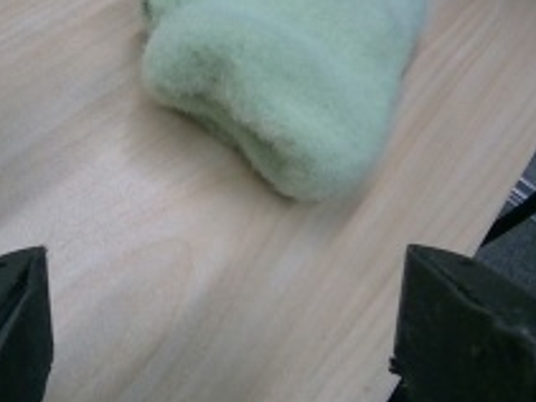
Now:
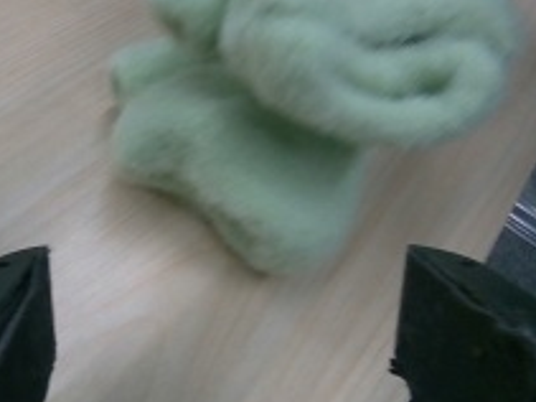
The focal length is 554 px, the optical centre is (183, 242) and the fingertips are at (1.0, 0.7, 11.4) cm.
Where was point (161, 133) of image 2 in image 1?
[196, 49]
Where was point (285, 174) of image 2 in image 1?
[320, 95]
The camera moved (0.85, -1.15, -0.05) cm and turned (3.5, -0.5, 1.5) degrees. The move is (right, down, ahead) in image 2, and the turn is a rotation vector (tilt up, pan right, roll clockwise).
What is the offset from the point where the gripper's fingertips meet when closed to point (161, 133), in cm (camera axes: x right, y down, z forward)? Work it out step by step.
In image 1: (196, 49)
Lens distortion: small
Corrected for the turn = (196, 49) rotated by (-3.5, 0.5, -1.5) degrees = (196, 86)
Parallax in y = 86 - 133 = -47 px
Pixels from centre = 86 - 242 = -156 px
Depth = (focal length * move down - pixels from centre * move ahead) / parallax = (554 * (-1.15) - (-156) * (-0.05)) / (-47) = (-637.1 - 7.8) / (-47) = -644.9 / (-47) = 13.7 cm
Right of the camera = (x - centre x) * depth / focal length = (161 - 183) * 13.7 / 554 = -0.5 cm
Down from the camera = (y - centre y) * depth / focal length = (133 - 242) * 13.7 / 554 = -2.7 cm
From the fingertips = (right, down, depth) - fingertips = (-0.5, -2.7, 13.7) - (1.0, 0.7, 11.4) = (-1.5, -3.4, 2.3) cm
Would the fingertips close on that exact spot? no
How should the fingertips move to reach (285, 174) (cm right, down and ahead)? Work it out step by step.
In image 1: (320, 95)
Lens distortion: small
Corrected for the turn = (320, 95) rotated by (-3.5, 0.5, -1.5) degrees = (320, 127)
Parallax in y = 127 - 174 = -47 px
Pixels from centre = 127 - 242 = -115 px
Depth = (focal length * move down - pixels from centre * move ahead) / parallax = (554 * (-1.15) - (-115) * (-0.05)) / (-47) = (-637.1 - 5.75) / (-47) = -642.85 / (-47) = 13.7 cm
Right of the camera = (x - centre x) * depth / focal length = (285 - 183) * 13.7 / 554 = 2.5 cm
Down from the camera = (y - centre y) * depth / focal length = (174 - 242) * 13.7 / 554 = -1.7 cm
From the fingertips = (right, down, depth) - fingertips = (2.5, -1.7, 13.7) - (1.0, 0.7, 11.4) = (1.5, -2.4, 2.3) cm
Would the fingertips close on that exact spot? no
